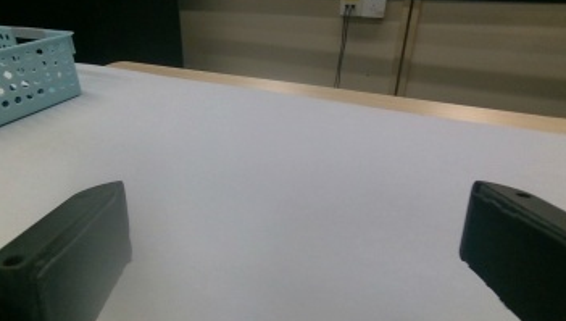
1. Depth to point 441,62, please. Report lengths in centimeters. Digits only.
136.6
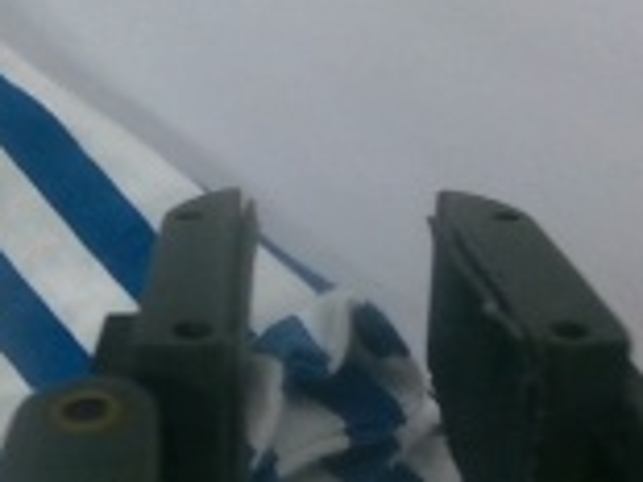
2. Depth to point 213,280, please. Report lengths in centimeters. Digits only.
8.3
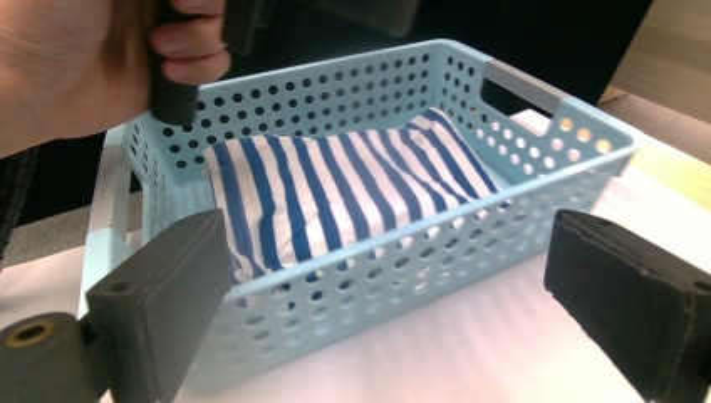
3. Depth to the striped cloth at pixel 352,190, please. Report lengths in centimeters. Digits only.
24.2
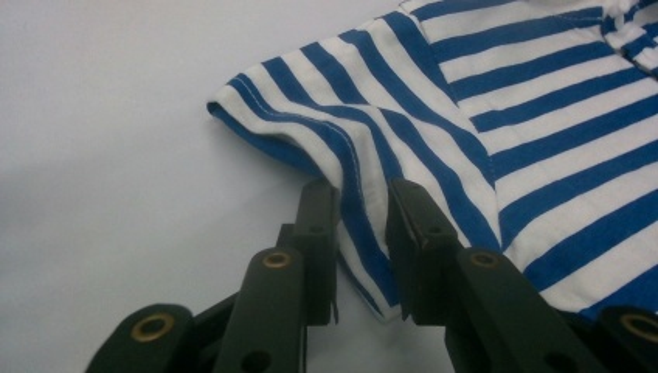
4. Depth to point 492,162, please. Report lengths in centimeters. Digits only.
11.6
